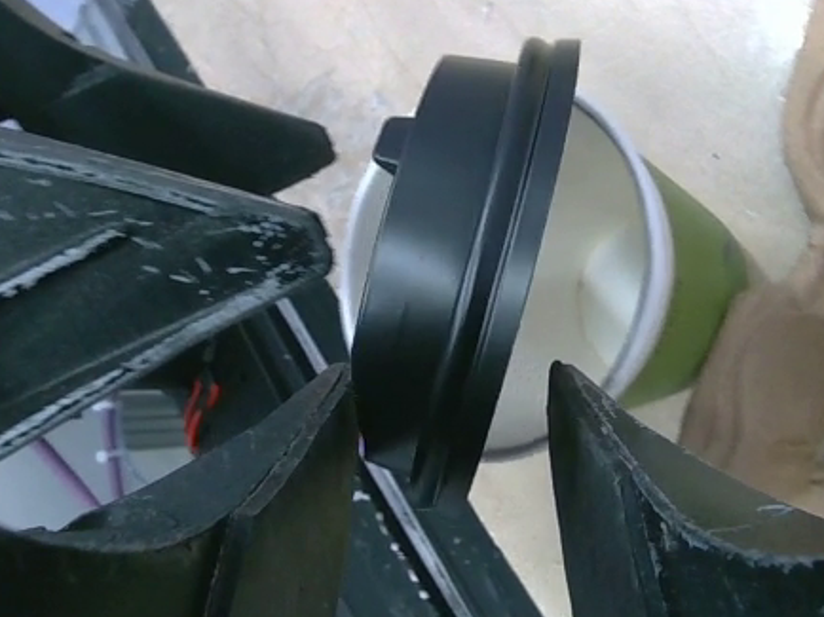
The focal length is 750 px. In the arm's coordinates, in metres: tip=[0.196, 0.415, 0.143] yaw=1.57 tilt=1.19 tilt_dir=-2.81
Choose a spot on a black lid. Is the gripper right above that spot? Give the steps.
Black lid: at (473, 164)
Where the gripper would land: (450, 380)
Offset right in the image ~ 0.023 m
Offset up in the image ~ 0.034 m
Image right, in the arm's axes = (cos(yaw), sin(yaw)) = (cos(1.57), sin(1.57)) = (0.001, 1.000)
Image up, in the arm's axes = (-sin(yaw), cos(yaw)) = (-1.000, 0.001)
Move = offset right * image right + offset up * image up = 0.023 * (0.001, 1.000) + 0.034 * (-1.000, 0.001) = (-0.034, 0.023) m
Target = tip + move = (0.196, 0.415) + (-0.034, 0.023) = (0.162, 0.438) m
Distance to move = sqrt((-0.034)**2 + 0.023**2) = 0.041 m
Lined up (within 0.02 m)? 0.041 >= 0.02, so no
